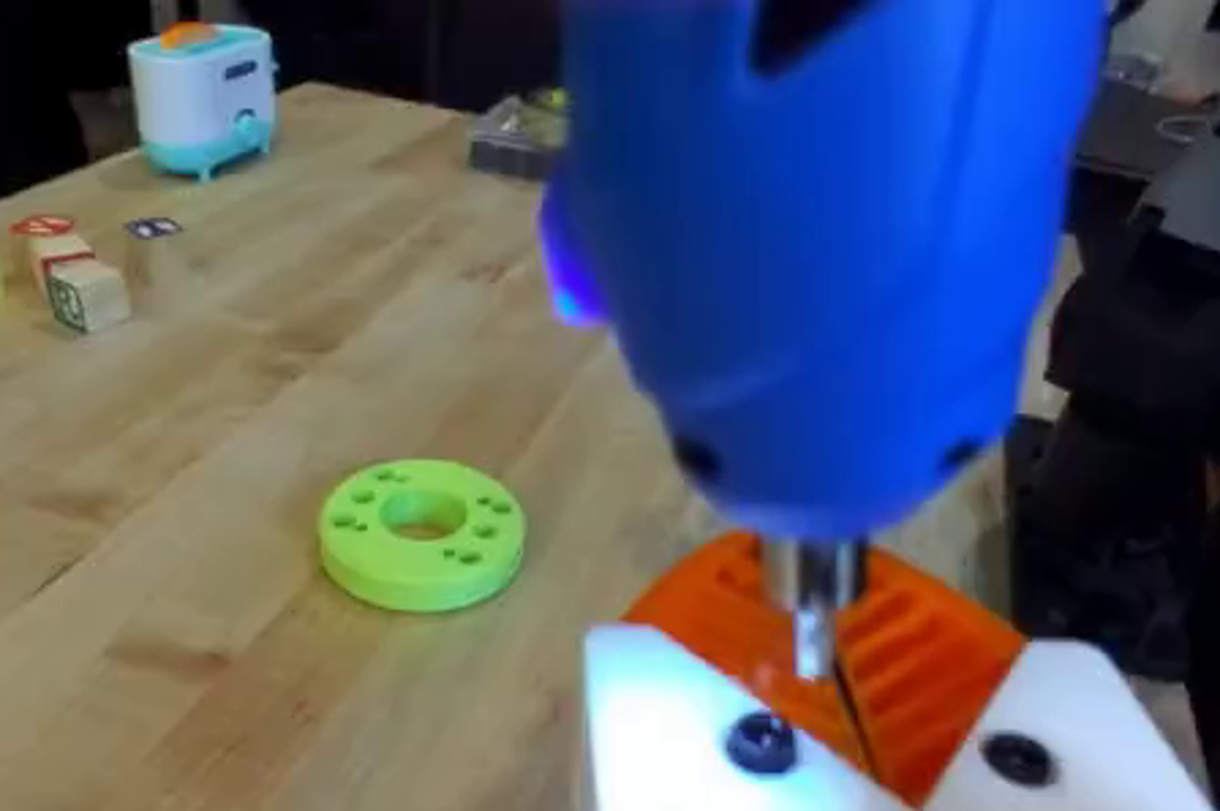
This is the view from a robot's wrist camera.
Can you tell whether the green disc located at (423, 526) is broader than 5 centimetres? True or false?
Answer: True.
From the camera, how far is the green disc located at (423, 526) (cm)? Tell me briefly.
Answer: Roughly 44.8 centimetres from the viewpoint.
